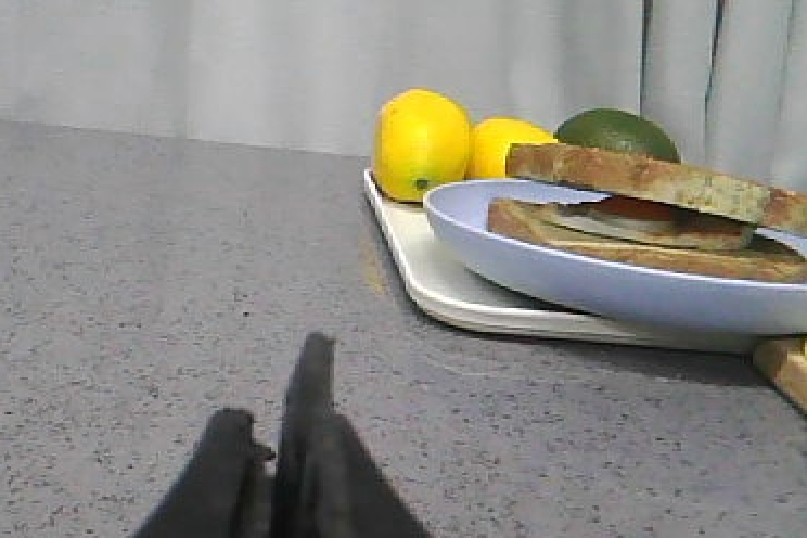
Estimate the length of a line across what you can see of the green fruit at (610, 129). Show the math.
True size ≈ 6.6 cm
Edge pixels: (564, 121), (671, 140)
Size in pixels = √((671 − 564)² + (140 − 121)²) = 109 px
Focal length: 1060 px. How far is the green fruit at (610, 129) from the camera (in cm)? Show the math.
Distance from the camera = focal length × true size ÷ size in pixels = 1060 × 6.6 ÷ 109 = 64.2 cm
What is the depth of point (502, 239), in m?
0.459
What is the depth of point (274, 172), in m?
0.729
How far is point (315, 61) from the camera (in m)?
0.780
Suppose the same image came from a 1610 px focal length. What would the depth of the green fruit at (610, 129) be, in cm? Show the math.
Distance from the camera = focal length × true size ÷ size in pixels = 1610 × 6.6 ÷ 109 = 97.5 cm
